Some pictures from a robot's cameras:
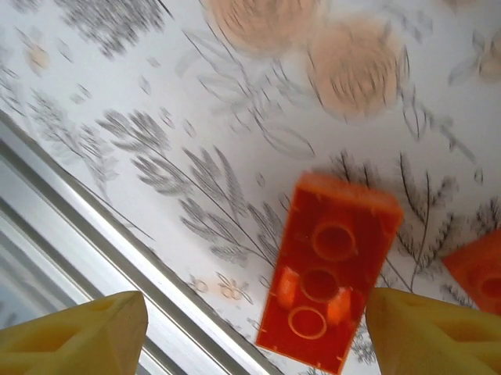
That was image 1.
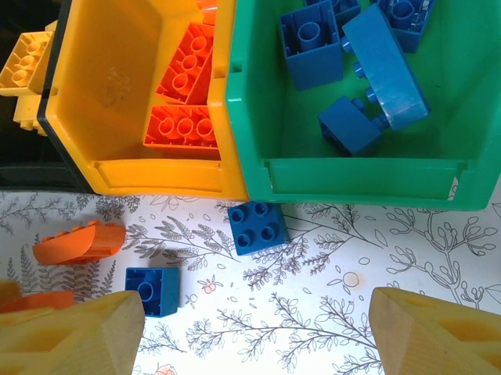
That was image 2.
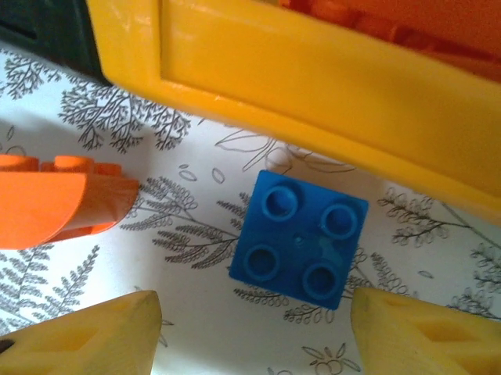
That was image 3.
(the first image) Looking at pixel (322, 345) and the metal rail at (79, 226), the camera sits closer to pixel (322, 345).
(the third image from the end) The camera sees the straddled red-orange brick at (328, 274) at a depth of 9.9 centimeters.
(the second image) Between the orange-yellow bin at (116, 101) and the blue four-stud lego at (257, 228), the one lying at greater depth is the orange-yellow bin.
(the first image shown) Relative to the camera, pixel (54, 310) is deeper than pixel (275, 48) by 6.7 centimeters.
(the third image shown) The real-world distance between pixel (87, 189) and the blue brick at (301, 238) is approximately 5.7 centimeters.
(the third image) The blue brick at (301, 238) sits 8.4 centimeters from the camera.
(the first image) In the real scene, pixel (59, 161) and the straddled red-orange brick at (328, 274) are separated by 13.0 centimeters, point to point.
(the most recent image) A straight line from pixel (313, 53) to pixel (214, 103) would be 2.4 centimeters long.
